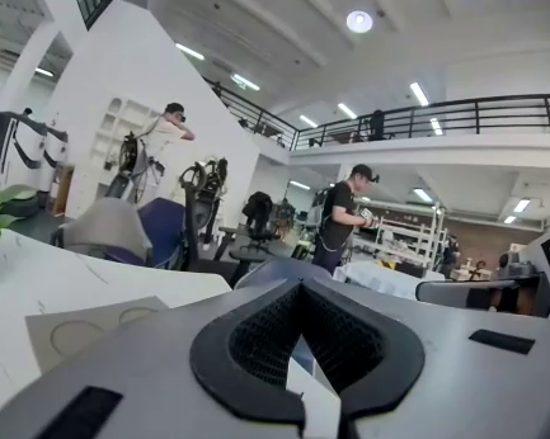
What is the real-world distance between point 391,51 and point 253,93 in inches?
205.26

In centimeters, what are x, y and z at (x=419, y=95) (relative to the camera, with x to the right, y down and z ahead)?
(418.9, -347.2, 390.1)

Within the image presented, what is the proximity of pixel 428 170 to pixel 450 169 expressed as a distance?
0.443 meters

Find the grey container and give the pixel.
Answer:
(94, 329)

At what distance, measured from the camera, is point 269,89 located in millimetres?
6309

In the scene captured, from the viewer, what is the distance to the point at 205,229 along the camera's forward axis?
2.990 meters

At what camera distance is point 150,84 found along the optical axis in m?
2.331

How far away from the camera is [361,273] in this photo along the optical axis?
127.4cm

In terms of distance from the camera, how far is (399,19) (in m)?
2.365

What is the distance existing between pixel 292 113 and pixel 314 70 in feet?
6.194

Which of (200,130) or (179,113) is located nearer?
(179,113)

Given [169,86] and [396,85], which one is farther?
[396,85]

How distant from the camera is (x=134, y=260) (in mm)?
947

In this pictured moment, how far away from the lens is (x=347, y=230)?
1.727m

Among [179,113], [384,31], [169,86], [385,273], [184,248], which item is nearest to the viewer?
[184,248]

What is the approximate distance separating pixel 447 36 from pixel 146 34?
20.295 ft

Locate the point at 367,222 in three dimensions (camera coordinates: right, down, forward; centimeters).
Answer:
(82.0, 4.6, 160.1)

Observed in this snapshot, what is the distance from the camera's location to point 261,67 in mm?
5286
